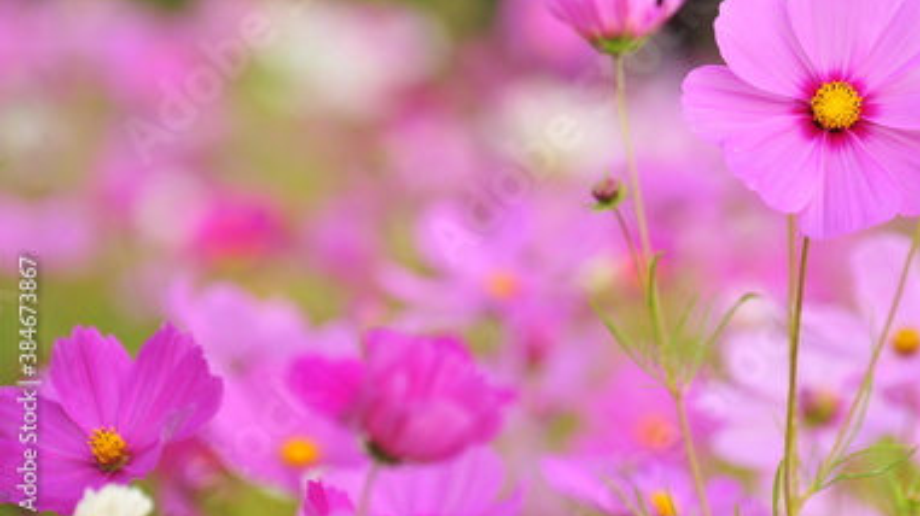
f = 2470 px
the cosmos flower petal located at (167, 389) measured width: 0.021 m
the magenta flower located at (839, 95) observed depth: 0.560 m
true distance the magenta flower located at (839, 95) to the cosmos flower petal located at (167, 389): 0.166 m
